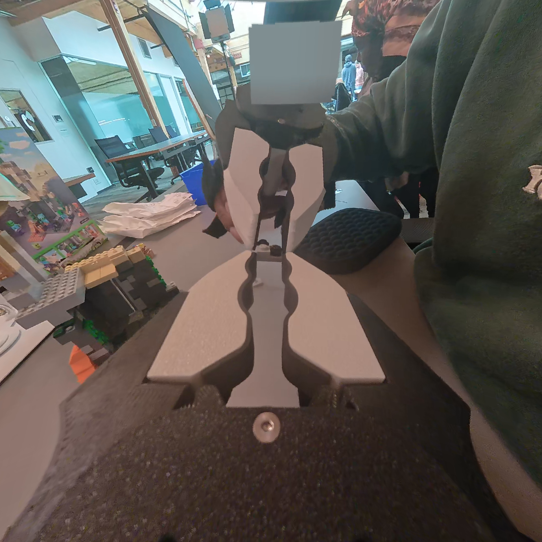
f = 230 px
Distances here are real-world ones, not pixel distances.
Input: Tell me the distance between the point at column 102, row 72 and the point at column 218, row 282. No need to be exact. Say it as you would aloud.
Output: seven hundred fifteen centimetres
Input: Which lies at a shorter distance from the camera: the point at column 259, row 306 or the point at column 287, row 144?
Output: the point at column 287, row 144
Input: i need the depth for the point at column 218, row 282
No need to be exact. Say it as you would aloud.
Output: ten centimetres
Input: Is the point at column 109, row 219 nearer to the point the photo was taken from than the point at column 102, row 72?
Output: yes
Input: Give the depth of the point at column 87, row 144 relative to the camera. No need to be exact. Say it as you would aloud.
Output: five hundred centimetres
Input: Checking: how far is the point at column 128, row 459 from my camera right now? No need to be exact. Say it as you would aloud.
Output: four centimetres
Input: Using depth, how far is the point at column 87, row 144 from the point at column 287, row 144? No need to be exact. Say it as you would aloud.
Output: six hundred eighty-three centimetres
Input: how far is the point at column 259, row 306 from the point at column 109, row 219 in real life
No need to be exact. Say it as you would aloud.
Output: sixty-one centimetres
